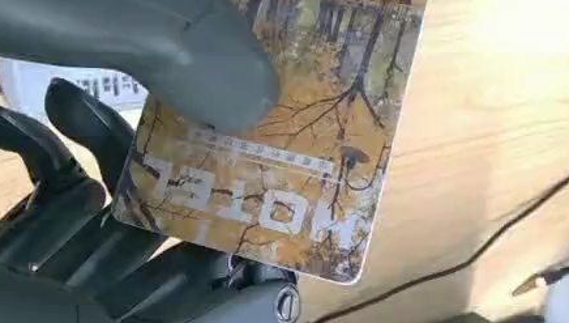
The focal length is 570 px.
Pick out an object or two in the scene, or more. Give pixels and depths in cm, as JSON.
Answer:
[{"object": "white sensor", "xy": [116, 89], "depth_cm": 22.7}, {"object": "card", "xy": [292, 86], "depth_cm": 12.2}]

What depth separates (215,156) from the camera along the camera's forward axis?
122mm

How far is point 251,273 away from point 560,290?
497mm

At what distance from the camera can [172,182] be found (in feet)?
0.405

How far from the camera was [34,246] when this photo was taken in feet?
0.465

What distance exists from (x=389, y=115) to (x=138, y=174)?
0.056 metres

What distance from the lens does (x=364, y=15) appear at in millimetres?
123

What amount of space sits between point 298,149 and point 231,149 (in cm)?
1.4

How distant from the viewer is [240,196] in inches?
4.78

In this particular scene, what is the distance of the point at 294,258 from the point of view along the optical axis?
120 mm

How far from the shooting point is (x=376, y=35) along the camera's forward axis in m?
0.123

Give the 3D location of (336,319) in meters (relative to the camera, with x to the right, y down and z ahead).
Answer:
(0.039, 0.122, 0.433)

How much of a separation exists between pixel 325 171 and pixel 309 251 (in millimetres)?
17

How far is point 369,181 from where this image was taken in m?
0.120

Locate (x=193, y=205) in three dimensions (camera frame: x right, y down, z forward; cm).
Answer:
(-2.0, 1.0, 12.3)
